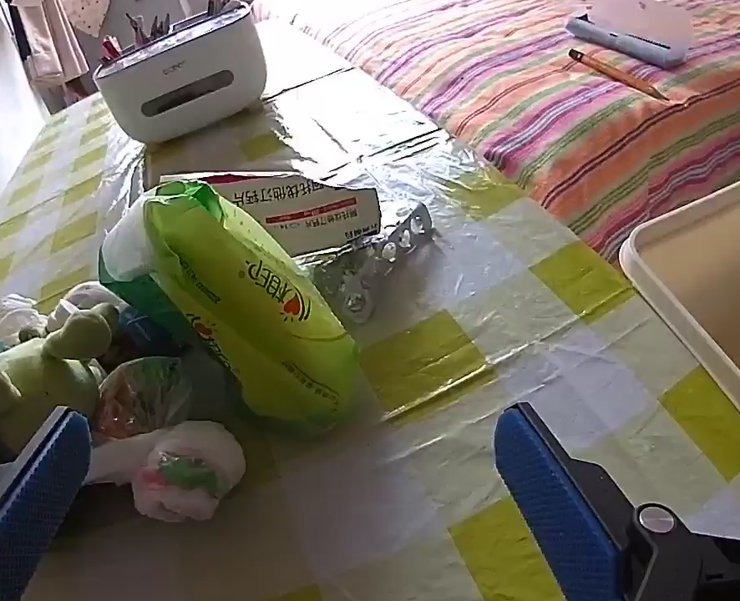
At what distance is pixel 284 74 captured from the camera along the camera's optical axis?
661 mm

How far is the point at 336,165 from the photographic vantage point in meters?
0.432

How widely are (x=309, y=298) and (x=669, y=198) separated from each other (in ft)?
1.168

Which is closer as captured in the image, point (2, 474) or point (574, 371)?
point (2, 474)

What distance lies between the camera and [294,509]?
0.215 meters

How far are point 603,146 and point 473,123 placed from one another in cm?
12.9

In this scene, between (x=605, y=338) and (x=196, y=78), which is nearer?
(x=605, y=338)

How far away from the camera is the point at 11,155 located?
41.88 inches

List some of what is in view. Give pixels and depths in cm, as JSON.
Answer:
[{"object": "green tissue pack", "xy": [250, 310], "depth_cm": 20.6}, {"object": "pencil", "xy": [617, 73], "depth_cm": 43.4}, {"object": "red-and-white medicine box", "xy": [287, 210], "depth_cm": 29.3}, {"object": "white organiser box", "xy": [183, 82], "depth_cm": 50.9}, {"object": "crumpled white wrapper", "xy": [183, 468], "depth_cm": 18.2}, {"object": "silver blister strip", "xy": [384, 260], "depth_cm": 31.3}]

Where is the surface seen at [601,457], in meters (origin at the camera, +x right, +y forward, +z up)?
(0.103, 0.201, -0.068)

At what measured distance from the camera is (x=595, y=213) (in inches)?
14.59

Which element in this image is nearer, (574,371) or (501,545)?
(501,545)

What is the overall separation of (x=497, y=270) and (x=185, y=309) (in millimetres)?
180

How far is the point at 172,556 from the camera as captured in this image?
204 mm

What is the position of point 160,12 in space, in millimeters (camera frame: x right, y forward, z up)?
(-837, 1774, 1206)

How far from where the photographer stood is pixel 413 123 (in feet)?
1.508

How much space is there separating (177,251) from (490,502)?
16.4 cm

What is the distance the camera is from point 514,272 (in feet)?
0.962
